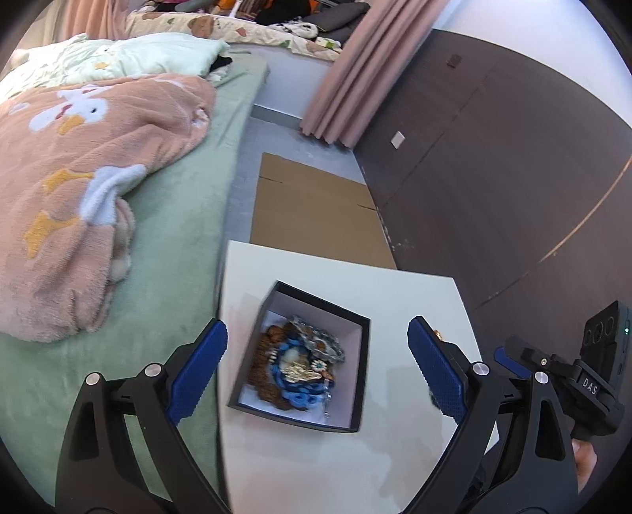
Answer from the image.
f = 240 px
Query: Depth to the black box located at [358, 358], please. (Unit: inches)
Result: 8.6 in
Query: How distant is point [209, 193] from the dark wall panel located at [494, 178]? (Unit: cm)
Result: 93.0 cm
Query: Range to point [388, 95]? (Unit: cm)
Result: 140.0 cm
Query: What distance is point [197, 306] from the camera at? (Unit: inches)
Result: 9.2 in
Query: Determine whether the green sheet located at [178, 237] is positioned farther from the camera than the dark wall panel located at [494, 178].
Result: no
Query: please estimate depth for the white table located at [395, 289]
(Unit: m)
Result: 0.375 m
